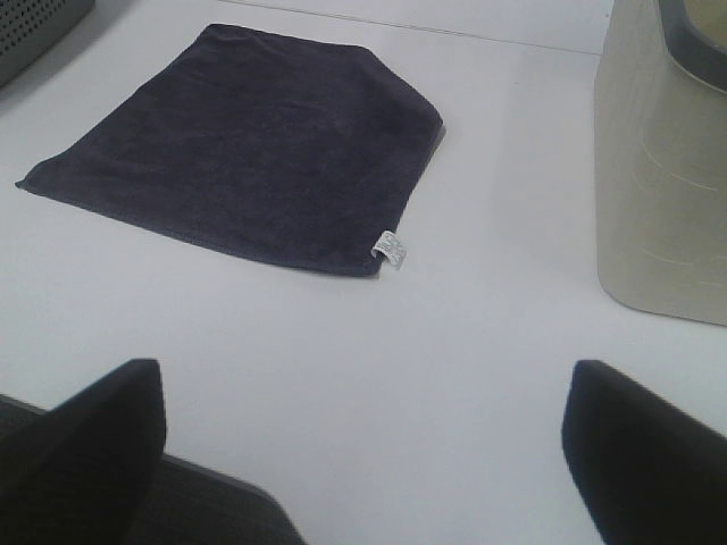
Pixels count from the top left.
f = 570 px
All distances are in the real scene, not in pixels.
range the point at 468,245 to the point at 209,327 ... 0.21 metres
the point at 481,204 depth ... 0.49 metres
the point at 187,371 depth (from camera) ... 0.39 metres
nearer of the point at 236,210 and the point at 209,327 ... the point at 209,327
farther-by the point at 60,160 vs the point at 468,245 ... 0.08 metres
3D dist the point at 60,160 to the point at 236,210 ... 0.18 metres
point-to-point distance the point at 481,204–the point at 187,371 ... 0.27 metres
